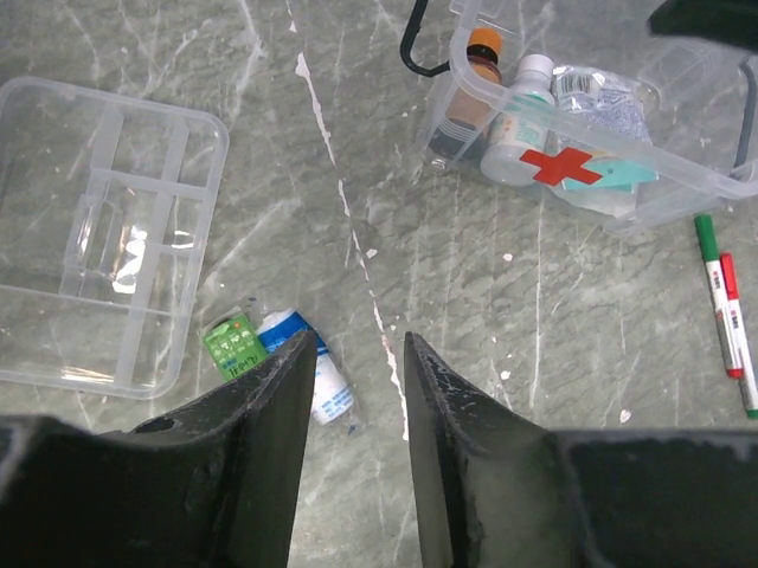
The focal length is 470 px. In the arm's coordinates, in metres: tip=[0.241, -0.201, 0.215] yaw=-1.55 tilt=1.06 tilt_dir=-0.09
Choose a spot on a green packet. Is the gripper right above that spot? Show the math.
Green packet: pixel (232, 342)
Where the gripper would land: (334, 361)
Offset right in the image ≈ -0.071 m
Offset up in the image ≈ 0.011 m
Image right, in the arm's axes = (cos(yaw), sin(yaw)) = (cos(-1.55), sin(-1.55)) = (0.021, -1.000)
Image up, in the arm's axes = (-sin(yaw), cos(yaw)) = (1.000, 0.021)
Move = offset right × image right + offset up × image up = -0.071 × (0.021, -1.000) + 0.011 × (1.000, 0.021) = (0.010, 0.071) m
Goal = tip + move = (0.241, -0.201) + (0.010, 0.071) = (0.251, -0.130) m
Length of the move = √(0.010² + 0.071²) = 0.072 m
Lined up (within 0.02 m)? 0.072 ≥ 0.02, so no
